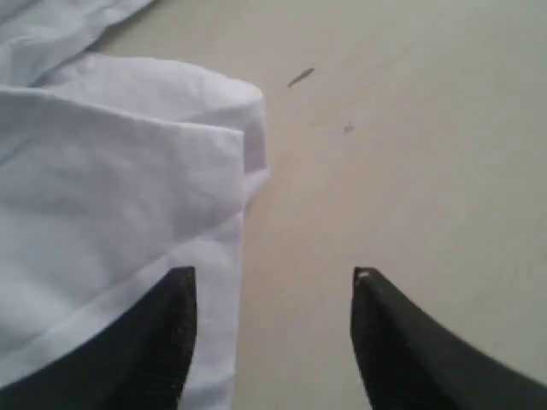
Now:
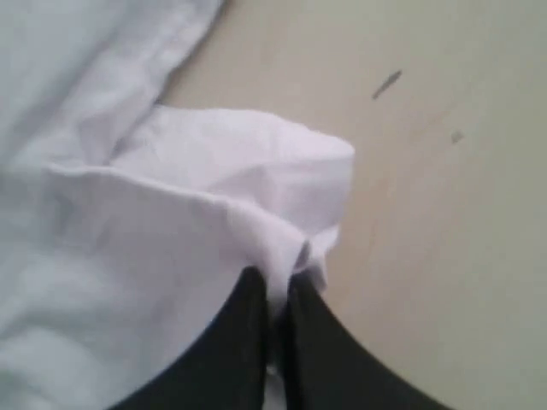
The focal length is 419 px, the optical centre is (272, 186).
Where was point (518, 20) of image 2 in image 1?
[402, 47]
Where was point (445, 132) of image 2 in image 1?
[341, 125]
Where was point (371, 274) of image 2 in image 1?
[268, 240]
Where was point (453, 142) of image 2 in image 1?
[347, 134]
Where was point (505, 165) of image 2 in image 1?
[384, 159]
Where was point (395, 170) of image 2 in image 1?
[299, 150]
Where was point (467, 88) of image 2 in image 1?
[360, 92]
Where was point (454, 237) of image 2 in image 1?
[340, 214]
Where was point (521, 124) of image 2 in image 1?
[398, 128]
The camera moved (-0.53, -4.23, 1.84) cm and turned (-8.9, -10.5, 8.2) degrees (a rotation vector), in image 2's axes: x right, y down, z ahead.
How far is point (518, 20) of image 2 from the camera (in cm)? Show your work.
Same point in image 1: (402, 47)
Lens distortion: small
Without the rotation = (402, 47) rotated by (8.9, 10.5, -8.2) degrees = (475, -71)
Shift in y = -71 - 20 = -91 px
Pixels from centre = -71 - 186 = -257 px
Depth = (focal length · move down - pixels from centre · move ahead) / shift = (419 · (-4.23) - (-257) · 1.84) / (-91) = (-1772.37 - (-472.88)) / (-91) = -1299.49 / (-91) = 14.3 cm
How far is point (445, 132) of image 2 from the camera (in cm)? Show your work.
Same point in image 1: (341, 125)
Lens distortion: small
Without the rotation = (341, 125) rotated by (8.9, 10.5, -8.2) degrees = (412, 36)
Shift in y = 36 - 132 = -96 px
Pixels from centre = 36 - 186 = -150 px
Depth = (focal length · move down - pixels from centre · move ahead) / shift = (419 · (-4.23) - (-150) · 1.84) / (-96) = (-1772.37 - (-276)) / (-96) = -1496.37 / (-96) = 15.6 cm
